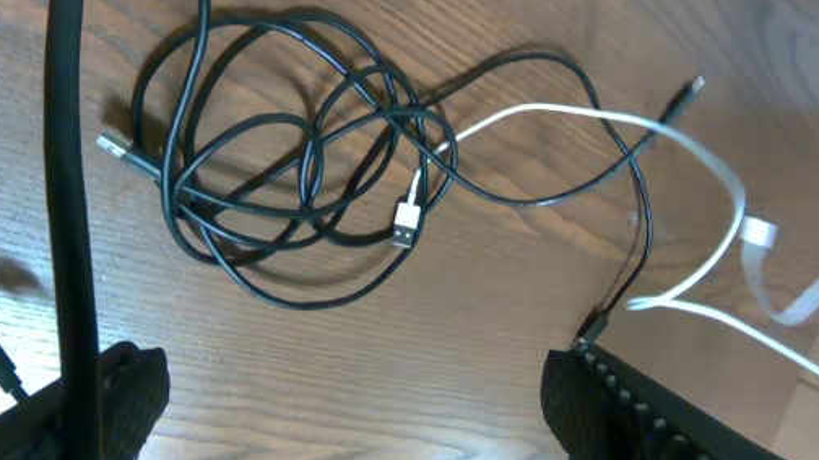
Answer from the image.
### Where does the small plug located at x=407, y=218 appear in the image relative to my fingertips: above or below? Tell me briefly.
In the image, the small plug located at x=407, y=218 is above the fingertips.

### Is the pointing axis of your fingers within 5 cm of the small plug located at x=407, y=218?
Nope

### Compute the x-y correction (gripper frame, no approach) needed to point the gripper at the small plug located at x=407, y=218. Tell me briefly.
It's 0.031 m right and 0.091 m down.

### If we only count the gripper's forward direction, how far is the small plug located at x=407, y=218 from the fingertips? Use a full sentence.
Projected onto the approach axis, the distance from the fingertips to the small plug located at x=407, y=218 comes to 0.219 m.

